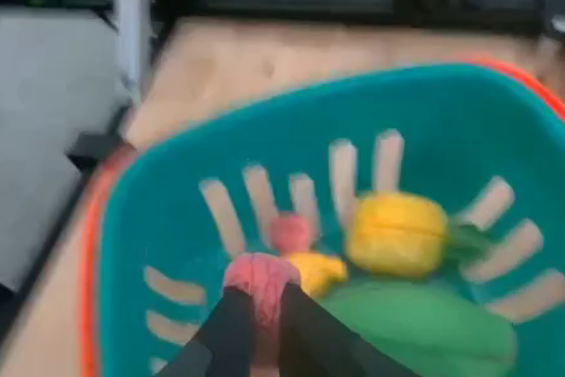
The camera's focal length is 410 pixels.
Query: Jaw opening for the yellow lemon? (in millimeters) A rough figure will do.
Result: 51
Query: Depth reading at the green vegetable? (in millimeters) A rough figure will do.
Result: 198
